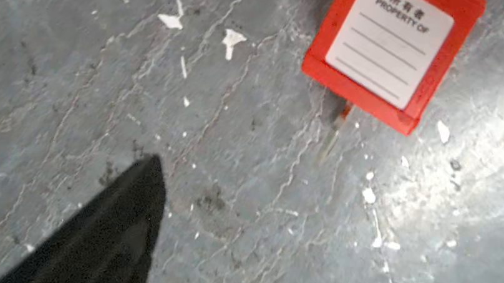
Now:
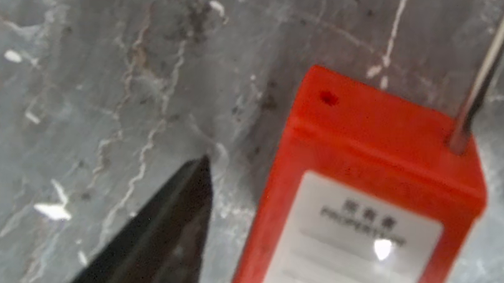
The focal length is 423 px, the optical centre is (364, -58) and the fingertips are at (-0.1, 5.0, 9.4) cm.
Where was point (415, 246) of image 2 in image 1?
[434, 33]
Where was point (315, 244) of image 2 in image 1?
[368, 24]
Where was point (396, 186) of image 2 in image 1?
out of view
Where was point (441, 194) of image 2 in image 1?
out of view
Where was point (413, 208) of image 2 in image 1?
[437, 4]
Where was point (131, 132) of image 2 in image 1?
out of view
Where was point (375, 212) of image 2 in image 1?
[411, 5]
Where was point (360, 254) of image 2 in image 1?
[397, 35]
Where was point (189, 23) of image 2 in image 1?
out of view
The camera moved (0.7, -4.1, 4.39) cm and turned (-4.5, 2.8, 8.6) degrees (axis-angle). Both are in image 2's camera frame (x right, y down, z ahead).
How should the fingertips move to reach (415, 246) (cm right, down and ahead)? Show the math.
Match in image 1: (434, 33)
Lens distortion: small
With the camera's turn undone = (434, 33) rotated by (4.5, -2.8, -8.6) degrees = (422, -11)
Shift in y = -11 - 246 = -257 px
Pixels from centre = -11 - (-58) = 47 px
Depth = (focal length × move down - pixels from centre × move ahead) / shift = (423 × (-4.1) - 47 × 4.39) / (-257) = (-1734.3 - 206.33) / (-257) = -1940.63 / (-257) = 7.6 cm
Right of the camera ≈ 0.9 cm
Down from the camera ≈ 5.1 cm
From the fingertips = (right, down, depth) - fingertips = (0.9, 5.1, 7.6) - (-0.1, 5.0, 9.4) = (1.0, 0.1, -1.8) cm
Between the fingers? yes
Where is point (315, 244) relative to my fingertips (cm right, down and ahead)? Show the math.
Match in image 1: (368, 24)
Lens distortion: small
With the camera's turn undone = (368, 24) rotated by (4.5, -2.8, -8.6) degrees = (357, -10)
Shift in y = -10 - 244 = -254 px
Pixels from centre = -10 - (-58) = 48 px
Depth = (focal length × move down - pixels from centre × move ahead) / shift = (423 × (-4.1) - 48 × 4.39) / (-254) = (-1734.3 - 210.72) / (-254) = -1945.02 / (-254) = 7.7 cm
Right of the camera ≈ -0.9 cm
Down from the camera ≈ 5.1 cm
From the fingertips = (right, down, depth) - fingertips = (-0.9, 5.1, 7.7) - (-0.1, 5.0, 9.4) = (-0.8, 0.1, -1.7) cm
Between the fingers? yes
